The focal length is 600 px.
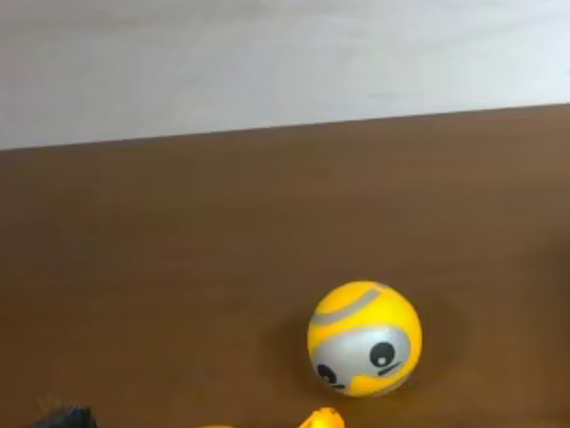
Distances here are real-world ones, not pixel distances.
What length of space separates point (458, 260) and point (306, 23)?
0.991 feet

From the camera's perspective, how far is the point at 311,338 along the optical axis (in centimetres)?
30.8

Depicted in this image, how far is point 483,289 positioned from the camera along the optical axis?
1.190 ft

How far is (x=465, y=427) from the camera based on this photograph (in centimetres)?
28.2

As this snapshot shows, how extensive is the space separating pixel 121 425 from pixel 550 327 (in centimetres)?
24.1

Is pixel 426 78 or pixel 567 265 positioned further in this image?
pixel 426 78

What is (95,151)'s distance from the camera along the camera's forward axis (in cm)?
67.5

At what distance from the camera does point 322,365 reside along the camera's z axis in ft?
0.99

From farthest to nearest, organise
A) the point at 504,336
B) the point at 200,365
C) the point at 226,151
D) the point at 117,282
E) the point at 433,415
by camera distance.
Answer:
the point at 226,151 > the point at 117,282 > the point at 200,365 > the point at 504,336 > the point at 433,415

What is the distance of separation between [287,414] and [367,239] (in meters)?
0.16

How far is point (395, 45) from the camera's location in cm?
57.7

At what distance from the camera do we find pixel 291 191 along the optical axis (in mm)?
520

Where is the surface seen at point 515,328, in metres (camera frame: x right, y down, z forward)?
(0.132, 0.066, 0.329)

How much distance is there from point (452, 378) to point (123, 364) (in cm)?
19.5

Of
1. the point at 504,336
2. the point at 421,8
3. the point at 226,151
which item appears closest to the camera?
the point at 504,336

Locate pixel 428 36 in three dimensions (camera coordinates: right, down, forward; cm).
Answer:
(13.8, -17.1, 56.7)

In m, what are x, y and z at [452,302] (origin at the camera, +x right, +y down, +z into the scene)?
(0.103, 0.055, 0.359)

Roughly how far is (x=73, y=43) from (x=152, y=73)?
81 mm

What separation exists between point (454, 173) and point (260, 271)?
186 mm

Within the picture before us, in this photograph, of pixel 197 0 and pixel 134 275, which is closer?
pixel 134 275

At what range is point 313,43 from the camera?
1.944 ft

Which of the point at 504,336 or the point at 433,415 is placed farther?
the point at 504,336

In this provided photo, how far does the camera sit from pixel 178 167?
23.70 inches
